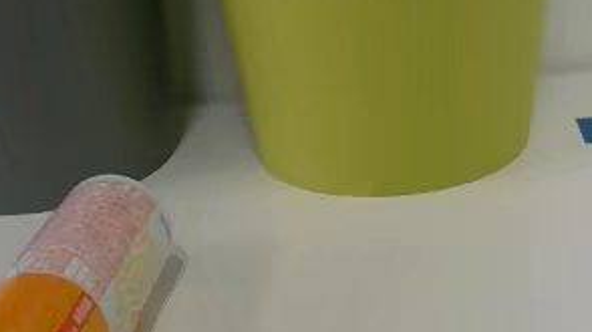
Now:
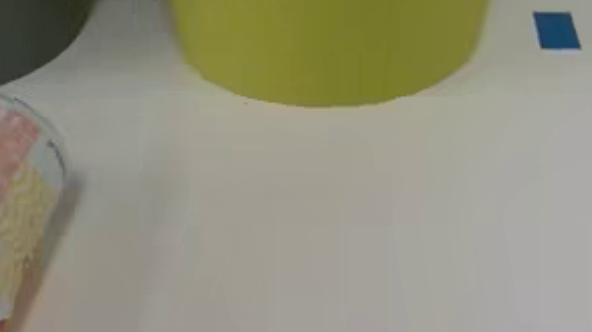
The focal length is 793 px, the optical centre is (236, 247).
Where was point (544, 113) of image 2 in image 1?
[590, 194]
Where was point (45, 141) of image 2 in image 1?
[158, 215]
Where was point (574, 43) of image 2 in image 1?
out of view
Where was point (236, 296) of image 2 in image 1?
out of view
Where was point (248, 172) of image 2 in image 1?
[328, 247]
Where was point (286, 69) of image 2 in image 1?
[357, 165]
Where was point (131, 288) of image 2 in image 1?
out of view
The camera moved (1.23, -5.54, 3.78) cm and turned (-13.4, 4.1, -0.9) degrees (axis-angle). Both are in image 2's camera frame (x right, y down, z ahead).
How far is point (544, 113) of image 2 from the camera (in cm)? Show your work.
Match in image 1: (590, 194)
Lens distortion: small
With the camera's turn undone = (590, 194) rotated by (13.4, -4.1, 0.9) degrees = (539, 11)
Shift in y = 11 - 113 = -102 px
Pixels from centre = 11 - 247 = -236 px
Depth = (focal length × move down - pixels from centre × move ahead) / shift = (793 × (-5.54) - (-236) × 3.78) / (-102) = (-4393.22 - (-892.08)) / (-102) = -3501.14 / (-102) = 34.3 cm
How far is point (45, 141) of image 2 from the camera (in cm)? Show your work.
Match in image 1: (158, 215)
Lens distortion: small
With the camera's turn undone = (158, 215) rotated by (13.4, -4.1, 0.9) degrees = (98, 21)
Shift in y = 21 - 141 = -120 px
Pixels from centre = 21 - 247 = -226 px
Depth = (focal length × move down - pixels from centre × move ahead) / shift = (793 × (-5.54) - (-226) × 3.78) / (-120) = (-4393.22 - (-854.28)) / (-120) = -3538.94 / (-120) = 29.5 cm
